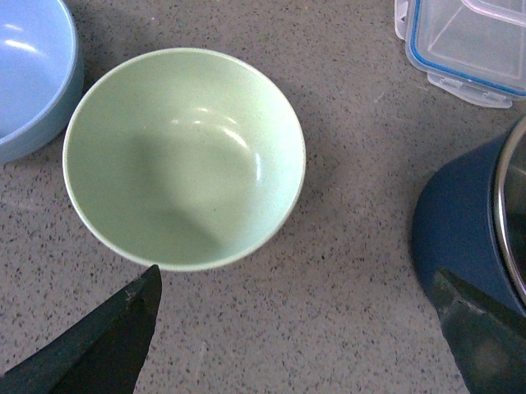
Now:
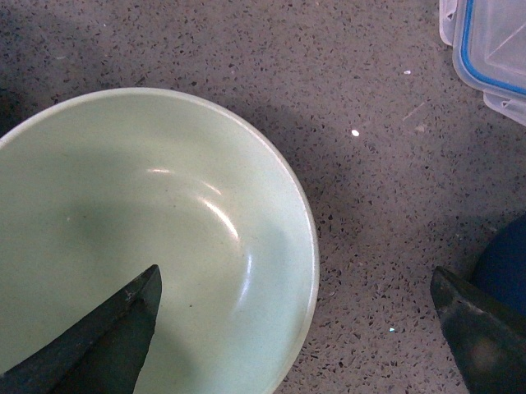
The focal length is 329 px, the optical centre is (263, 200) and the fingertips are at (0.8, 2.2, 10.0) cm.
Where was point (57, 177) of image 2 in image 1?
[128, 110]
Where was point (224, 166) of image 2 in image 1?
[245, 109]
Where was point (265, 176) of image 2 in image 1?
[275, 115]
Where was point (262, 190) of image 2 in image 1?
[271, 124]
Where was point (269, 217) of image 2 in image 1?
[274, 143]
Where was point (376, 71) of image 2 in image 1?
[349, 56]
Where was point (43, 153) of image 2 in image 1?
[124, 90]
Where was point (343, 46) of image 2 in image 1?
[325, 38]
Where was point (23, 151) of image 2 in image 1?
[111, 88]
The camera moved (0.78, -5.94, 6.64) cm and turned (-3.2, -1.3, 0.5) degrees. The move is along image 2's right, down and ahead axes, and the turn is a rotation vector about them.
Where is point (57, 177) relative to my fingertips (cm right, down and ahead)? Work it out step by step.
In image 1: (128, 110)
Lens distortion: small
Corrected for the turn = (128, 110) rotated by (3.2, 1.3, -0.5) degrees = (134, 92)
Disparity in y = 92 - 177 = -85 px
Pixels from centre = 92 - 200 = -108 px
Depth = (focal length * move down - pixels from centre * move ahead) / disparity = (329 * (-5.94) - (-108) * 6.64) / (-85) = (-1954.26 - (-717.12)) / (-85) = -1237.14 / (-85) = 14.6 cm
Right of the camera = (x - centre x) * depth / focal length = (57 - 263) * 14.6 / 329 = -9.1 cm
Down from the camera = (y - centre y) * depth / focal length = (177 - 200) * 14.6 / 329 = -1.0 cm
From the fingertips = (right, down, depth) - fingertips = (-9.1, -1.0, 14.6) - (0.8, 2.2, 10.0) = (-9.9, -3.2, 4.6) cm
Between the fingers? no
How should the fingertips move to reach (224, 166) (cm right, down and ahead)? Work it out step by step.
In image 1: (245, 109)
Lens distortion: small
Corrected for the turn = (245, 109) rotated by (3.2, 1.3, -0.5) degrees = (251, 89)
Disparity in y = 89 - 166 = -77 px
Pixels from centre = 89 - 200 = -111 px
Depth = (focal length * move down - pixels from centre * move ahead) / disparity = (329 * (-5.94) - (-111) * 6.64) / (-77) = (-1954.26 - (-737.04)) / (-77) = -1217.22 / (-77) = 15.8 cm
Right of the camera = (x - centre x) * depth / focal length = (224 - 263) * 15.8 / 329 = -1.9 cm
Down from the camera = (y - centre y) * depth / focal length = (166 - 200) * 15.8 / 329 = -1.6 cm
From the fingertips = (right, down, depth) - fingertips = (-1.9, -1.6, 15.8) - (0.8, 2.2, 10.0) = (-2.7, -3.8, 5.8) cm
Between the fingers? no
